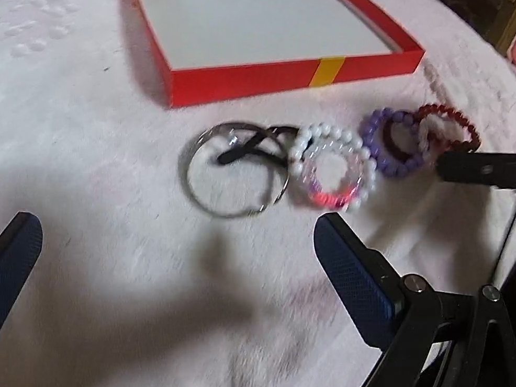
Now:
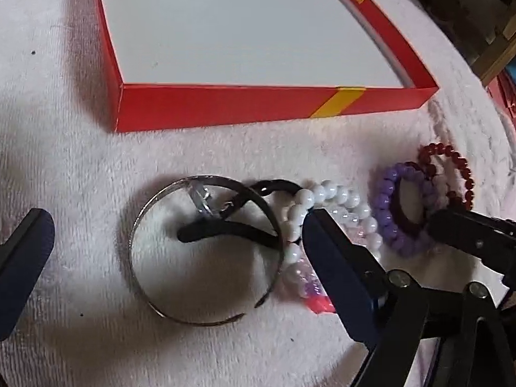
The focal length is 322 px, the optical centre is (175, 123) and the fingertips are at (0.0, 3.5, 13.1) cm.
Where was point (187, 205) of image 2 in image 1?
[222, 145]
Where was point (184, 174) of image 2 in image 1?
[218, 124]
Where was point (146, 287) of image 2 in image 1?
[198, 196]
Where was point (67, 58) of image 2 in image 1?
[131, 70]
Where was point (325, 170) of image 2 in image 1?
[323, 119]
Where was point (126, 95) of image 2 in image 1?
[175, 78]
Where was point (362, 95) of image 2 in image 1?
[346, 61]
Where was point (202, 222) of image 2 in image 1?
[232, 151]
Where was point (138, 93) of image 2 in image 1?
[184, 76]
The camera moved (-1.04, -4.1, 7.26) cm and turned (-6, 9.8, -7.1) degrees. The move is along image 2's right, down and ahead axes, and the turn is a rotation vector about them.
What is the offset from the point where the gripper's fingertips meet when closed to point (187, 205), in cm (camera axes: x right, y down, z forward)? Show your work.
Same point in image 1: (222, 145)
Lens distortion: small
Corrected for the turn = (222, 145) rotated by (6, -9.8, 7.1) degrees = (166, 113)
Shift in y = 113 - 205 = -92 px
Pixels from centre = 113 - 123 = -10 px
Depth = (focal length * move down - pixels from centre * move ahead) / shift = (322 * (-4.1) - (-10) * 7.26) / (-92) = (-1320.2 - (-72.6)) / (-92) = -1247.6 / (-92) = 13.6 cm
Right of the camera = (x - centre x) * depth / focal length = (187 - 175) * 13.6 / 322 = 0.5 cm
Down from the camera = (y - centre y) * depth / focal length = (205 - 123) * 13.6 / 322 = 3.5 cm
From the fingertips = (right, down, depth) - fingertips = (0.5, 3.5, 13.6) - (0.0, 3.5, 13.1) = (0.5, 0.0, 0.5) cm
If I closed now, would that point be between the fingertips? yes
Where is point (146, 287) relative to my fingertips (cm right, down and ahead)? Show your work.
Same point in image 1: (198, 196)
Lens distortion: too large to triangulate
Depth by eye: about 11.2 cm
Right of the camera: about -1.1 cm
Down from the camera: about 6.3 cm
From the fingertips = (right, down, depth) - fingertips = (-1.1, 6.3, 11.2) - (0.0, 3.5, 13.1) = (-1.1, 2.8, -1.9) cm
If I closed now, would that point be between the fingertips? no
